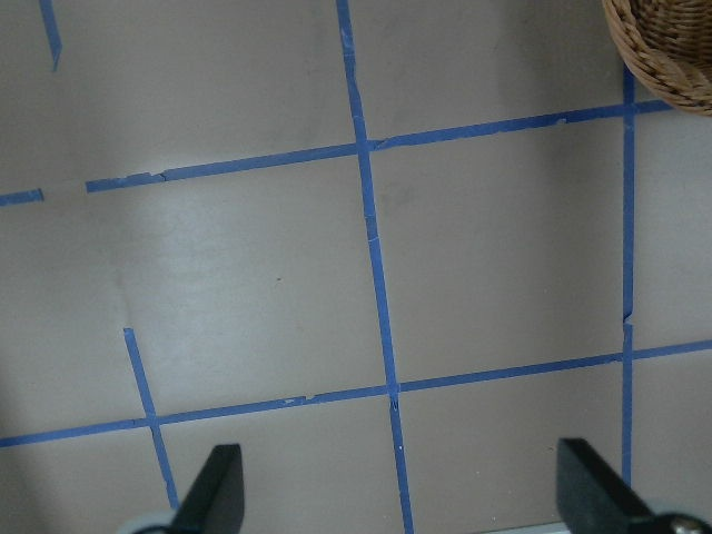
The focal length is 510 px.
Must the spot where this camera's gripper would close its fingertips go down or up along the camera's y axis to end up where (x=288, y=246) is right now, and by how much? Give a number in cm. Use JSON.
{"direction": "up", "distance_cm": 7.6}

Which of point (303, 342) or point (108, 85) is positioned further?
point (303, 342)

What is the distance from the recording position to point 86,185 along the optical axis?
1.507 ft

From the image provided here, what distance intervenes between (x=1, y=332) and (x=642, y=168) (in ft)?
2.048

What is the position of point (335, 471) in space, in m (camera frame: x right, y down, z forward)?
(-0.029, 0.221, 0.546)

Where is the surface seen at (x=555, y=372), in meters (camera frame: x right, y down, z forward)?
(0.196, 0.110, 0.522)

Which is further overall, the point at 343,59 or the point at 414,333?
the point at 414,333

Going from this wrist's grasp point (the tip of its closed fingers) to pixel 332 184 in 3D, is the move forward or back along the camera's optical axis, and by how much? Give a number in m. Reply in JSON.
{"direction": "forward", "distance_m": 0.305}

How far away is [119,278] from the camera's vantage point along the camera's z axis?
483mm

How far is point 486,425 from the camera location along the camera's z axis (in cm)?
53.6

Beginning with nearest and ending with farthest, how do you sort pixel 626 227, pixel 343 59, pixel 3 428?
pixel 343 59 → pixel 626 227 → pixel 3 428

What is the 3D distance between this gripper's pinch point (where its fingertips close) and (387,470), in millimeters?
420

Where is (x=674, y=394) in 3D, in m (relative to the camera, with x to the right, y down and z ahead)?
(0.324, 0.136, 0.532)

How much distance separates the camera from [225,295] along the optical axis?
49.0 cm

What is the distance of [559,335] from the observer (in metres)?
0.511

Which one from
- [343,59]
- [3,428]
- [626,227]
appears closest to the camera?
[343,59]

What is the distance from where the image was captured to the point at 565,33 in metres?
0.436

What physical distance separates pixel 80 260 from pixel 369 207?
274 millimetres

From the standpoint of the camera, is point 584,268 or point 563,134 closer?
point 563,134

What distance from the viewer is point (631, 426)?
0.541m

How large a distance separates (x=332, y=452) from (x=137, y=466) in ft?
0.672

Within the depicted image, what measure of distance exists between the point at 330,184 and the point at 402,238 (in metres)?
0.083

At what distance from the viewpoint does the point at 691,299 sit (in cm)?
50.5

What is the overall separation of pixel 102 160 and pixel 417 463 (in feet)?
1.405

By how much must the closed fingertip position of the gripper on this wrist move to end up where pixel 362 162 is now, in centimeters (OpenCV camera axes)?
(-1.1, -15.0, 30.1)

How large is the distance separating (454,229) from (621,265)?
0.547ft

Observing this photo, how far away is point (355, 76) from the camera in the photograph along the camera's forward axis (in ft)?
1.447
